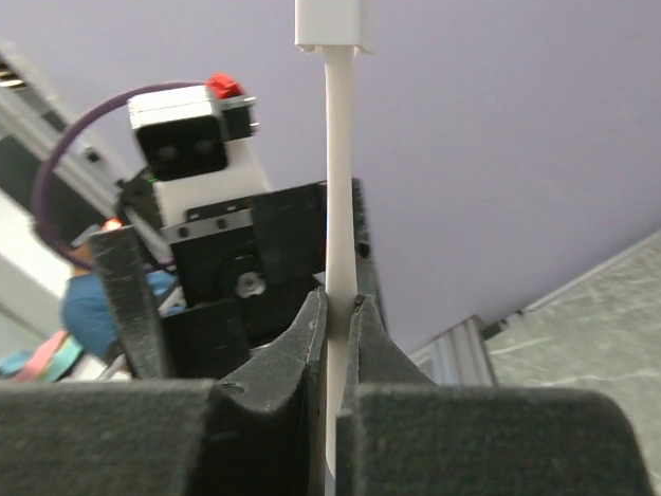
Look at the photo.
Q: What's the distance from my viewpoint to the spot at (458,369)? I need it in millimetres. Answer in JSON.
A: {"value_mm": 718}
Q: Which sits closer to the camera, the spot at (516,381) or the toothbrush located at (340,204), in this frame? Answer in JSON.
A: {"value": "toothbrush located at (340,204)"}
Q: Please tell me the depth of the spot at (567,250) as seen from the camera. I need it in millimetres. Answer in JSON.
A: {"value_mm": 708}
Q: Estimate the camera's range to the spot at (109,344). I need it in millimetres. Answer in JSON.
A: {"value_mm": 1574}
Q: How far away from the viewer does the spot at (388,251) sit? I need it in millimetres. Answer in JSON.
A: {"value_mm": 741}
Q: If you measured from the camera, would the spot at (654,338) or the spot at (279,297) be closer? Answer in JSON.
A: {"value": "spot at (279,297)"}
